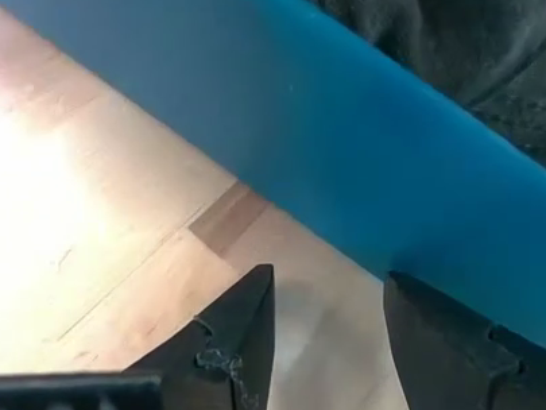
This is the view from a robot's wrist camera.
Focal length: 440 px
the bench near <24, 220> distance from the spot at <233, 64>: 6.5 cm.
lens-to-bench near <24, 220> distance: 10.8 cm.
lens-to-spot at <123, 85> distance: 11.7 cm.
the spot at <112, 193> camera depth: 11.4 cm.
measured distance the spot at <382, 305> to the spot at <217, 158>: 6.0 cm.
distance from the spot at <112, 193> to the spot at <179, 209>: 1.7 cm.
estimated depth of the spot at <228, 314>: 7.8 cm.
